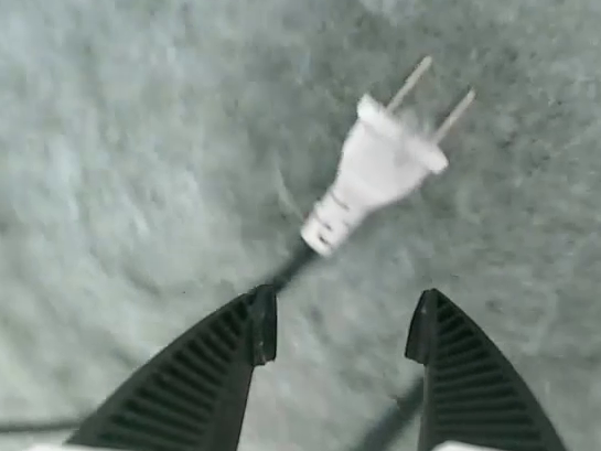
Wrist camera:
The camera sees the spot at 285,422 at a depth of 14.9 centimeters.
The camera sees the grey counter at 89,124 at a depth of 13.6 centimeters.
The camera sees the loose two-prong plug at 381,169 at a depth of 12.2 centimeters.
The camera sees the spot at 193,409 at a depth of 9.0 centimeters.
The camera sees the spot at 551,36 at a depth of 11.3 centimeters.
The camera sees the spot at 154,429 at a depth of 8.5 centimeters.
